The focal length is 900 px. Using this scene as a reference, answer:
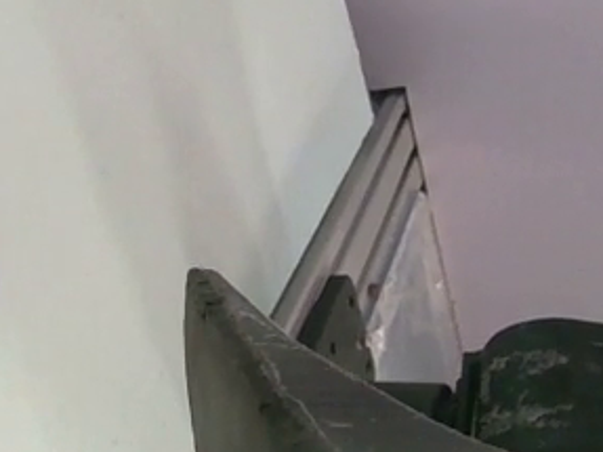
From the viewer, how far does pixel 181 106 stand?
35.3 centimetres

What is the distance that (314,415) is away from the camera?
89 millimetres

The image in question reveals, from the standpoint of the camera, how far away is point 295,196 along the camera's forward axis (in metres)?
0.459

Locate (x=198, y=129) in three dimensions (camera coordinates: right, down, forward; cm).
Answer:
(-4.2, -3.9, 36.5)

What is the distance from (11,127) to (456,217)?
495 millimetres

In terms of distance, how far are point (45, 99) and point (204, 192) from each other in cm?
10.9

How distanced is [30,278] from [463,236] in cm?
49.7

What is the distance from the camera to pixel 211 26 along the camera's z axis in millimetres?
384

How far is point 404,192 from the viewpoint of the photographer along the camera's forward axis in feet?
2.108

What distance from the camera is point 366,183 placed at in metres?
0.563

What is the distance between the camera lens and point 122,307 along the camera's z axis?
302 mm

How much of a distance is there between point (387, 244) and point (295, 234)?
0.461ft

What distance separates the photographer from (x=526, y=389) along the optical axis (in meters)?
0.369

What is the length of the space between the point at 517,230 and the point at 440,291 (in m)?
0.069

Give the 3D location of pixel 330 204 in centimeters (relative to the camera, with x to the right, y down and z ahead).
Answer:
(1.3, -1.2, 52.1)

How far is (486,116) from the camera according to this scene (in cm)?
66.2

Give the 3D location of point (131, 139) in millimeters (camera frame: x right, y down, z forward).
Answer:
(-60, -30, 316)

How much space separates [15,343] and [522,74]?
469 millimetres

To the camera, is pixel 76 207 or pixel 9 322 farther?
pixel 76 207

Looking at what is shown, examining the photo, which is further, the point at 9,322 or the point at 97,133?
the point at 97,133
